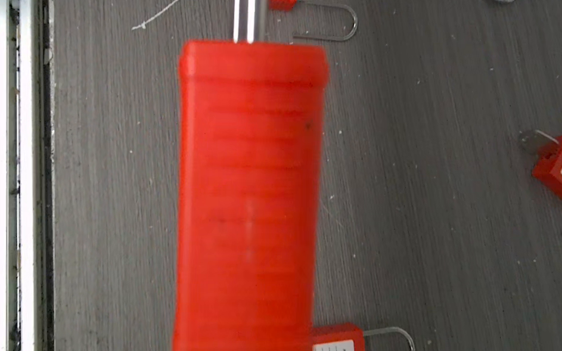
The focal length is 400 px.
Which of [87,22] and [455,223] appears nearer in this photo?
[87,22]

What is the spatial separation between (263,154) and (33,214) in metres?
0.292

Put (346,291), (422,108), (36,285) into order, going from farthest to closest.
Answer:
(422,108), (346,291), (36,285)

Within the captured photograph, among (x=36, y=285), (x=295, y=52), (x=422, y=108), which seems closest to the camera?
(x=295, y=52)

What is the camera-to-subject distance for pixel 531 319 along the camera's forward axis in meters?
0.367

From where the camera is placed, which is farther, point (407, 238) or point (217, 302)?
point (407, 238)

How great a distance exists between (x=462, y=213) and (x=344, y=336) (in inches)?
5.45

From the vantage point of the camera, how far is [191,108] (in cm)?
5.2

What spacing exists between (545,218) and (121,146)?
0.356m

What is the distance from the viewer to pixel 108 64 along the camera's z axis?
29.8 cm

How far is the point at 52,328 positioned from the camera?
11.71 inches

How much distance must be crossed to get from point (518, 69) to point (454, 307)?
202 mm

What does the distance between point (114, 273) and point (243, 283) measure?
0.270m

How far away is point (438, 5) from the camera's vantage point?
364mm

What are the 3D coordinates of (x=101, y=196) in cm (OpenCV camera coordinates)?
(-13.7, 1.4, 29.4)

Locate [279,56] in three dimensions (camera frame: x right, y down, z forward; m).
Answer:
(0.000, -0.015, 0.052)

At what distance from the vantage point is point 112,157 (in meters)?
0.297

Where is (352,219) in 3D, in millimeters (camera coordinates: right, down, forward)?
(54, 30, 337)

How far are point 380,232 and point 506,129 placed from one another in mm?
145

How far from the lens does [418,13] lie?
360 millimetres

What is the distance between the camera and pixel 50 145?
0.297 metres

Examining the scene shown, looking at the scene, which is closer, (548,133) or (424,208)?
(424,208)

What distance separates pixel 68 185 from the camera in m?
0.289
